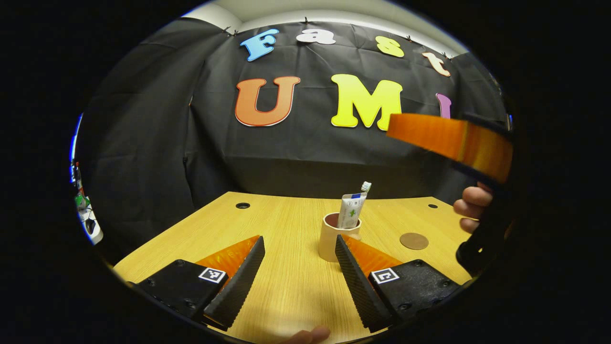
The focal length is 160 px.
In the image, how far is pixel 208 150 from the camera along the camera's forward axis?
22.14 inches

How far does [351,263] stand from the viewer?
9.0cm

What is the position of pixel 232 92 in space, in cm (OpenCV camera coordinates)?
(-32.4, -42.5, 54.0)

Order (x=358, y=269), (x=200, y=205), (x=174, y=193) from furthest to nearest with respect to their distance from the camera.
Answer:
(x=200, y=205), (x=174, y=193), (x=358, y=269)

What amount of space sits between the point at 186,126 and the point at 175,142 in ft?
0.313

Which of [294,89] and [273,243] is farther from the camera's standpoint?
[294,89]

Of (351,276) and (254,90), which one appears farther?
(254,90)

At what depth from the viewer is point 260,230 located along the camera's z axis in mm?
350

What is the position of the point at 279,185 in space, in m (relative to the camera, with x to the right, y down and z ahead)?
(-0.096, 0.047, 0.603)

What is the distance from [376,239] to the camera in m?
0.324

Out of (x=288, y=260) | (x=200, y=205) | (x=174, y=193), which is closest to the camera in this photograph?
(x=288, y=260)

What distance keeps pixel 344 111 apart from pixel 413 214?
1.712ft

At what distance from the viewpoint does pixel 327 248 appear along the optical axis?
0.827ft

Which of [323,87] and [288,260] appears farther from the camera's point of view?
[323,87]

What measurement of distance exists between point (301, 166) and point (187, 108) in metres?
0.597

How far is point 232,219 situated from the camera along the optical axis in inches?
14.97

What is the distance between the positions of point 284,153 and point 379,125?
406mm

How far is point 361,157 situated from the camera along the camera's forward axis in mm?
558

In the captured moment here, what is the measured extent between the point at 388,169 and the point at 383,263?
573 millimetres

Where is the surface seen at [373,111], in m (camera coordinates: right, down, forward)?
(0.287, -0.296, 0.528)

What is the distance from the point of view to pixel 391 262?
8.2cm

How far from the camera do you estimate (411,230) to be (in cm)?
34.1

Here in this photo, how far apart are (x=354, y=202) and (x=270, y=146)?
0.443 meters
